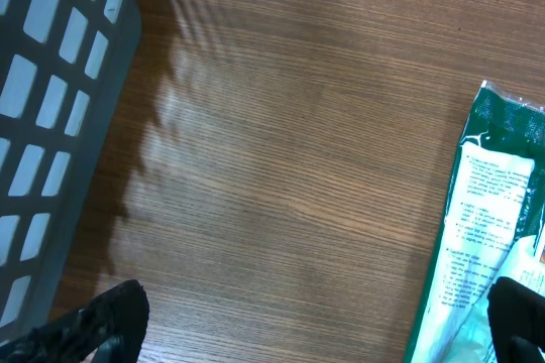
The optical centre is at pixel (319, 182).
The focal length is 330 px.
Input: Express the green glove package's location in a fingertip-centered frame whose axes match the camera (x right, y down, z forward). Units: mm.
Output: (156, -15, 135)
